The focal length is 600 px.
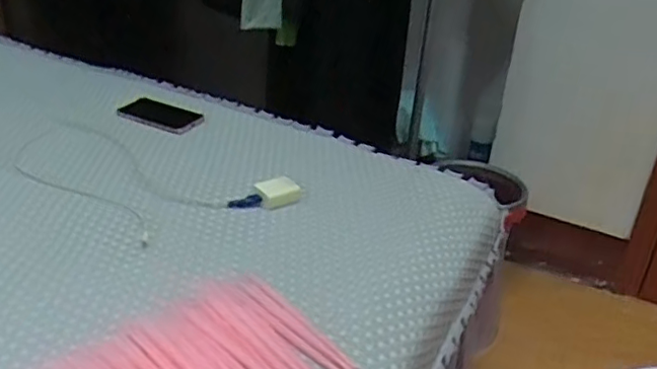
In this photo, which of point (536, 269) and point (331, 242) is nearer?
point (331, 242)

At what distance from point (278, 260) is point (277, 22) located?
63.9cm

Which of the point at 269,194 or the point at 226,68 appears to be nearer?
the point at 269,194

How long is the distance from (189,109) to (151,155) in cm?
20.6

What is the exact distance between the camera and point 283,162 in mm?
948

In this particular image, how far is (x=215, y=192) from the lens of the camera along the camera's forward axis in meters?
0.871

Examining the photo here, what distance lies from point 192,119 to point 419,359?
2.100 ft

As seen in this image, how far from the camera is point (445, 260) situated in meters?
0.799

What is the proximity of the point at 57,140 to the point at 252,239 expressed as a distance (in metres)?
0.409

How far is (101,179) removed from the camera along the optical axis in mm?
874

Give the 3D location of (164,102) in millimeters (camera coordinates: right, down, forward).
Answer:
(-313, -156, 1144)

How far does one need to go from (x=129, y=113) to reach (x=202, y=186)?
13.01 inches

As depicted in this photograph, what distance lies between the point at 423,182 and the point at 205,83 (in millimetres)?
622

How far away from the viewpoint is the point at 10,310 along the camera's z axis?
623 mm

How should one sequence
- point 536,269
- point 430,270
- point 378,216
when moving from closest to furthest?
point 430,270
point 378,216
point 536,269

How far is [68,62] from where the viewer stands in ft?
4.318

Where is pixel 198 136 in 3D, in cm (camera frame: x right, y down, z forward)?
(-22.4, -8.3, 102.8)

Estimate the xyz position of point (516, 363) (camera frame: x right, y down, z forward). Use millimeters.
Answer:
(422, 402, 1343)

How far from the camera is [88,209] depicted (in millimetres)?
802

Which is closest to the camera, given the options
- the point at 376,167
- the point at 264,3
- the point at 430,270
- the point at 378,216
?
the point at 430,270

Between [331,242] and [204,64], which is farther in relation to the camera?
[204,64]

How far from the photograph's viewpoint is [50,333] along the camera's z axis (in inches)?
23.59

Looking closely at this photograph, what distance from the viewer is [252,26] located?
123.9cm
